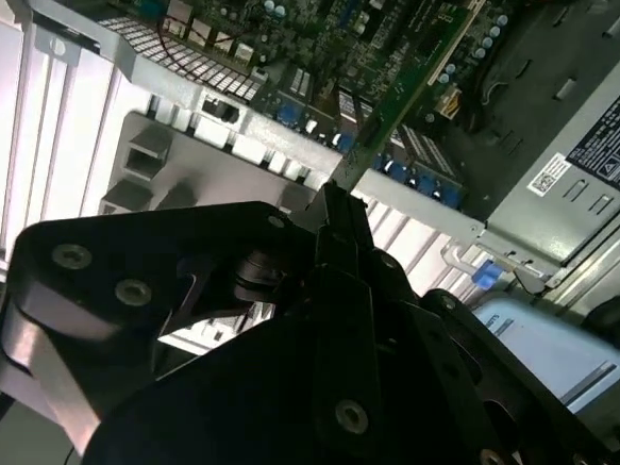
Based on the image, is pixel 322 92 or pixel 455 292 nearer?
pixel 322 92

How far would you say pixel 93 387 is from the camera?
0.219 feet

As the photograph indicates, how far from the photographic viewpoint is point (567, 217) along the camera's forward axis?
259 millimetres

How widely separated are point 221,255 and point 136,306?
0.031 meters

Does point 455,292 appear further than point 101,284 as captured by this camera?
Yes

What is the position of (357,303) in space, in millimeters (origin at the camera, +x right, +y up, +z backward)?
(11, -16, -93)

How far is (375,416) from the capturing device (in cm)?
6.7

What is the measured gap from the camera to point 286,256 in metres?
0.112

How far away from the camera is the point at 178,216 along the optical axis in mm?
98

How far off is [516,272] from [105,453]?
30.6cm

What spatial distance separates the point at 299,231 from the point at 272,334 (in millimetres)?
43

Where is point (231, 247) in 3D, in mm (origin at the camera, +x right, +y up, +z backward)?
(-19, -4, -101)

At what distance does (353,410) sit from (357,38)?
338 millimetres

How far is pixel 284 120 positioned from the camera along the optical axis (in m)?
0.258

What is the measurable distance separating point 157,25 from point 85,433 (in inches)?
13.07

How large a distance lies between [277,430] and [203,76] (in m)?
0.261

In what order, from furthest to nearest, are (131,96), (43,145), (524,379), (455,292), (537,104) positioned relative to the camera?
1. (455,292)
2. (43,145)
3. (131,96)
4. (537,104)
5. (524,379)

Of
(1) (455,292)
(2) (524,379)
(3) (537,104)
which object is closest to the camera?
(2) (524,379)

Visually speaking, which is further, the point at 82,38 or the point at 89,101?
the point at 89,101

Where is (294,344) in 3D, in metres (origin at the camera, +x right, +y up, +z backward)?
(-0.003, -0.022, -0.082)

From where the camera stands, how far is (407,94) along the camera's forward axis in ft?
0.530

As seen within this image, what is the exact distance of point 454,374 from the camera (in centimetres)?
8.4

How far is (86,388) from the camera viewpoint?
0.066 meters
